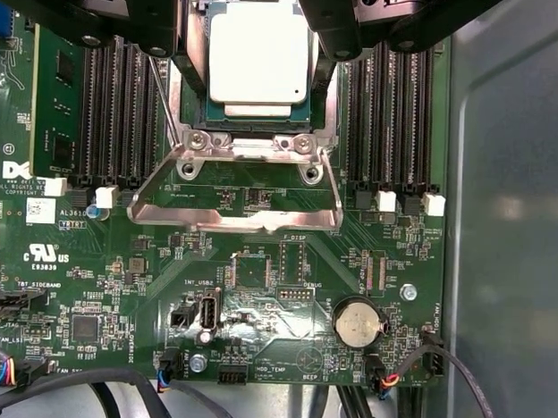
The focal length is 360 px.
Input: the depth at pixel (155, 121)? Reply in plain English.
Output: Roughly 0.159 metres.
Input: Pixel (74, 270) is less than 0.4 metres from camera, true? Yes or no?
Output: Yes
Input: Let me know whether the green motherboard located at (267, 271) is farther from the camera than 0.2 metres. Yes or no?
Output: No
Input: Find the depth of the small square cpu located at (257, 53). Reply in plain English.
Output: The depth is 0.148 metres.
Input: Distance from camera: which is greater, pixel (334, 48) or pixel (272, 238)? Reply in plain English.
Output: Pixel (272, 238) is further.
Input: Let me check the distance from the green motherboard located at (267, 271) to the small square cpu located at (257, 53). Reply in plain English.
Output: That's roughly 0.095 metres.
